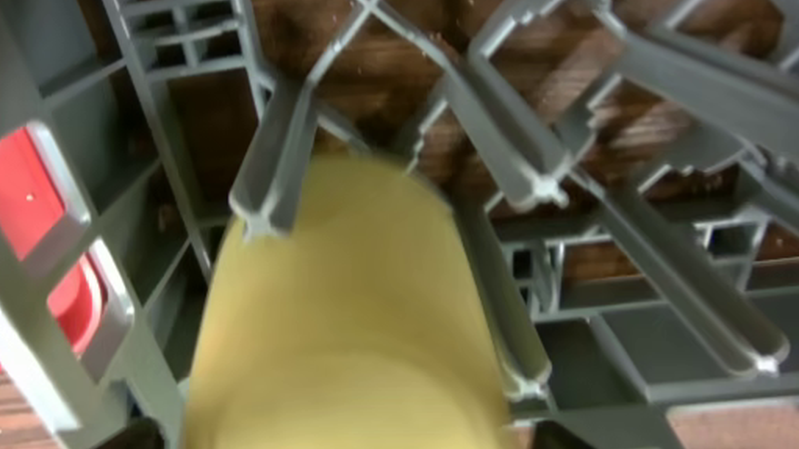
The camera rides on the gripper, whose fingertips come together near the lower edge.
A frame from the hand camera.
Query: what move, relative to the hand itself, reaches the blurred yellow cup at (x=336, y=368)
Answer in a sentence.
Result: 0.1 cm left, 2.3 cm up and 0.8 cm back to get there.
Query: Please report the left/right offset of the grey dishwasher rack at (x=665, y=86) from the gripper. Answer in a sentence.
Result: It's 8.3 cm right.
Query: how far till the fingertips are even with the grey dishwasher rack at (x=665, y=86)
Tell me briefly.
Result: The grey dishwasher rack at (x=665, y=86): 6.7 cm.
